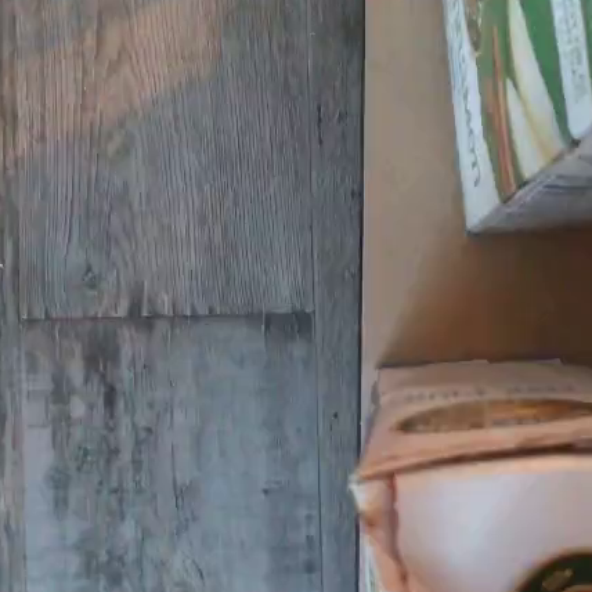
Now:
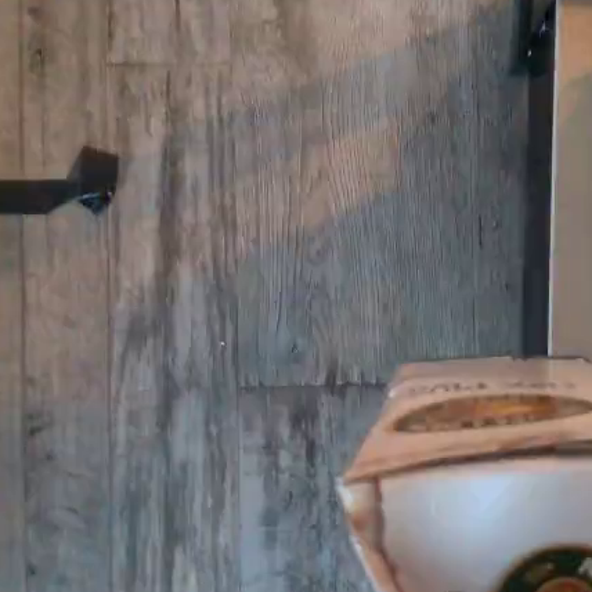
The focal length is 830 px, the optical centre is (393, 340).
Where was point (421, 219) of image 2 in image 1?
[246, 110]
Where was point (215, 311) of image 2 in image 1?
out of view
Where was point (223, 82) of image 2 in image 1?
out of view
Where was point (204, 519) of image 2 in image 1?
out of view
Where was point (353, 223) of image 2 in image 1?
[161, 115]
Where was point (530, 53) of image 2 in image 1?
out of view
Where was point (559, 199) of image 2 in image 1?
[372, 59]
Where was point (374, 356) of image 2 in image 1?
[188, 280]
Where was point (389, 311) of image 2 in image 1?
[207, 226]
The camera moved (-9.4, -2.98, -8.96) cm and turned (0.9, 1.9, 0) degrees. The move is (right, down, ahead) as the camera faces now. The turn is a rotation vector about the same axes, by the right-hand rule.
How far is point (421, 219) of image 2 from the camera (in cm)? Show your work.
Match in image 1: (246, 110)
Lens distortion: small
Corrected for the turn = (246, 110) rotated by (-0.9, -1.9, 0) degrees = (218, 123)
Disparity in x = 218 - 421 = -203 px
Pixels from centre = 218 - 393 = -175 px
Depth = (focal length · move right - pixels from centre · move ahead) / disparity = (830 · (-9.4) - (-175) · (-8.96)) / (-203) = (-7802 - 1568) / (-203) = -9370 / (-203) = 46.2 cm
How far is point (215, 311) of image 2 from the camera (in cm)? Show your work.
Match in image 1: out of view, so can't triangulate
Depth ≈ 46.1 cm
